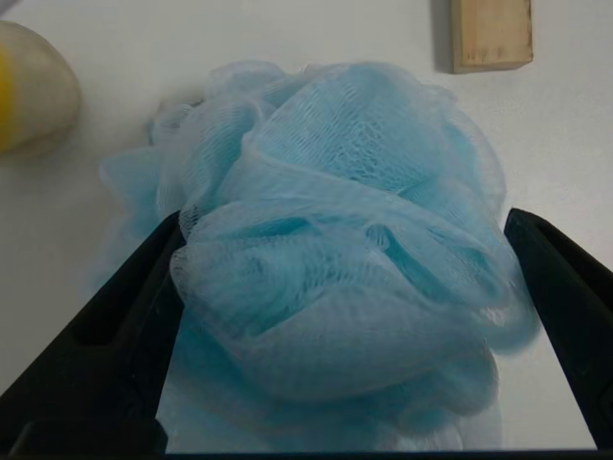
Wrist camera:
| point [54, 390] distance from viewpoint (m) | 0.07 |
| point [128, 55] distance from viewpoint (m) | 0.20 |
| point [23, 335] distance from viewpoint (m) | 0.21 |
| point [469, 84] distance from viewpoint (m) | 0.19 |
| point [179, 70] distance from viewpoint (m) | 0.20 |
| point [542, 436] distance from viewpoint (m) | 0.20 |
